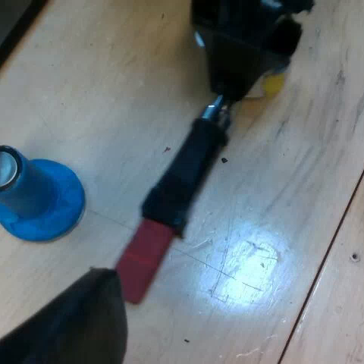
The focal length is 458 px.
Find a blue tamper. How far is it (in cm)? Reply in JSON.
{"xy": [37, 197], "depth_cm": 24.9}
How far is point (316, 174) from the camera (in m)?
0.312
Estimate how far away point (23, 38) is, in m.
0.316
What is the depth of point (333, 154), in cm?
31.6
